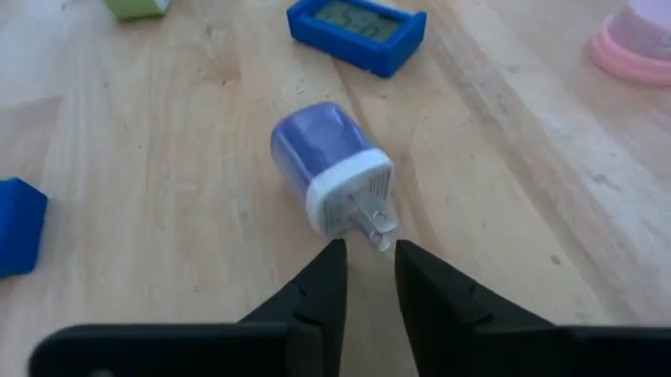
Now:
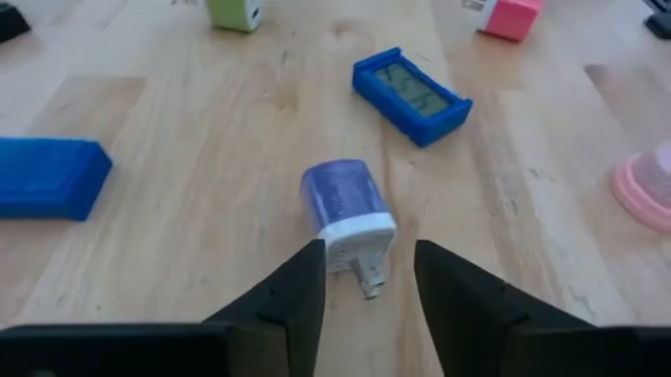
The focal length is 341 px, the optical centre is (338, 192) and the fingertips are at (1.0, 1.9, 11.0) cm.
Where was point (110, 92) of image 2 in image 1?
[20, 121]
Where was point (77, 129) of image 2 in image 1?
out of view
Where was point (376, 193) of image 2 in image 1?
[357, 129]
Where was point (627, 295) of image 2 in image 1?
[645, 161]
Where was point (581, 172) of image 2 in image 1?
[558, 53]
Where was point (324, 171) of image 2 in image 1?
[292, 122]
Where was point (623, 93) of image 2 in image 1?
out of view
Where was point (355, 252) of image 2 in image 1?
[353, 204]
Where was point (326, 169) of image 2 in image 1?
[294, 120]
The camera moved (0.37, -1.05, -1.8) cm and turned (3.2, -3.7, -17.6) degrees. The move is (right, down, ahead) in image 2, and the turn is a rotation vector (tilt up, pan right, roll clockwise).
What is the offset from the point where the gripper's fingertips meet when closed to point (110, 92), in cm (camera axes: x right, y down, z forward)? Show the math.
Same point in image 1: (20, 121)
Lens distortion: small
With the camera's turn undone = (20, 121) rotated by (-3.2, 3.7, 17.6) degrees = (94, 61)
Parallax in y = 61 − 92 = -31 px
Pixels from centre = 61 − 192 = -131 px
Depth = (focal length × move down − pixels from centre × move ahead) ÷ parallax = (341 × (-1.05) − (-131) × (-1.8)) ÷ (-31) = (-358.05 − 235.8) ÷ (-31) = -593.85 ÷ (-31) = 19.2 cm
Right of the camera ≈ -13.0 cm
Down from the camera ≈ -5.7 cm
Offset = (right, down, depth) − fingertips = (-13.0, -5.7, 19.2) − (1.0, 1.9, 11.0) = (-14.0, -7.6, 8.2) cm
Between the fingers? no
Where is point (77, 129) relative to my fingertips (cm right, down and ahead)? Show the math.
Same point in image 1: out of view, so can't triangulate
Depth by eye ≈ 17.9 cm
Right of the camera ≈ -13.9 cm
Down from the camera ≈ -3.4 cm
Offset = (right, down, depth) − fingertips = (-13.9, -3.4, 17.9) − (1.0, 1.9, 11.0) = (-14.9, -5.3, 6.9) cm
Between the fingers? no
